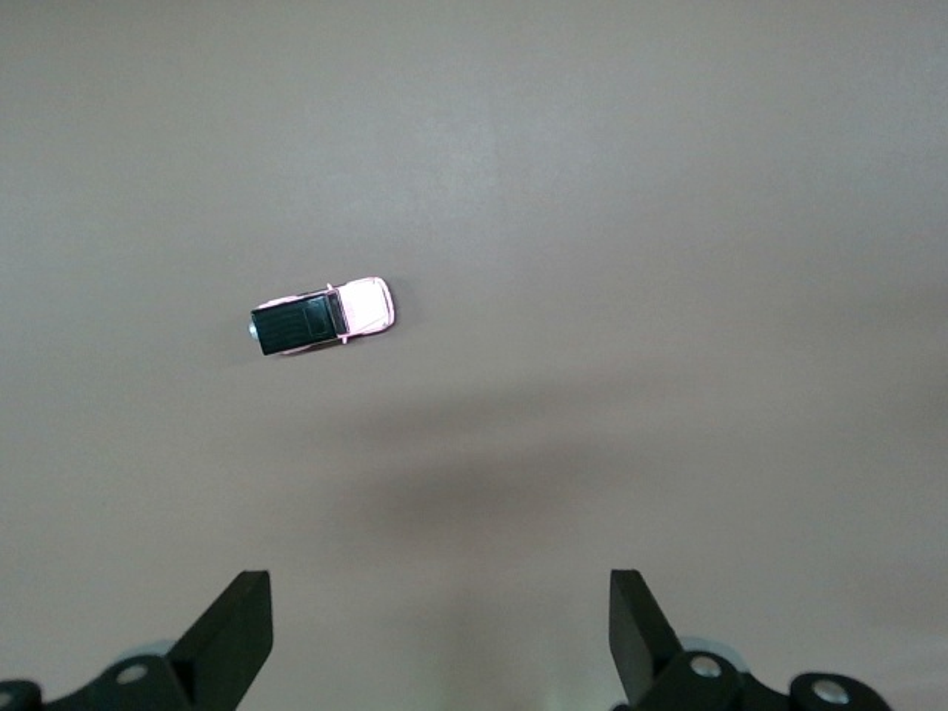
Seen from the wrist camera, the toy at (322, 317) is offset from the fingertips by 0.135 m left.
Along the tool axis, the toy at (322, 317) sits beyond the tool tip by 0.373 m.
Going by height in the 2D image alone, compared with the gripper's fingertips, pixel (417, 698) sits lower.
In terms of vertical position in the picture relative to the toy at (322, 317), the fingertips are further down.
